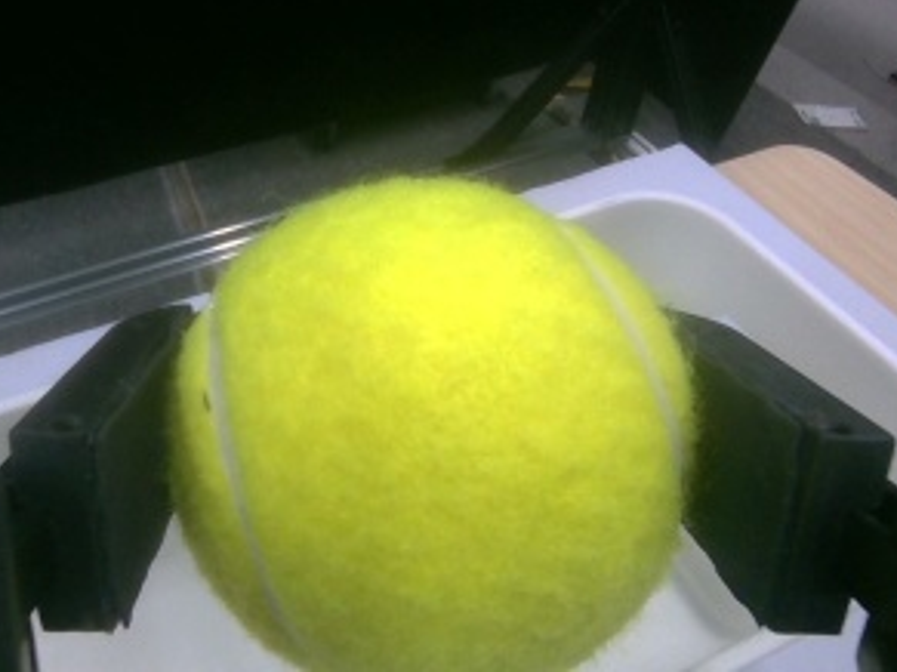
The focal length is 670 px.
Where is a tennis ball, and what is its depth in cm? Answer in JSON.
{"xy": [433, 430], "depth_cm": 6.9}
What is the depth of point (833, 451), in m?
0.07
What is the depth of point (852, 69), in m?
1.66
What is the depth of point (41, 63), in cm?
97.4
